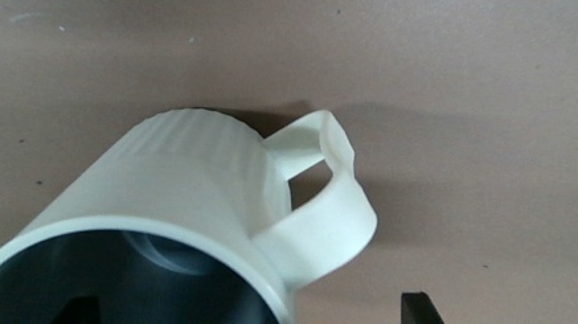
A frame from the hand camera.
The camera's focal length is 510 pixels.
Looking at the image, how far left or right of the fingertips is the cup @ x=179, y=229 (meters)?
Left 0.014m.

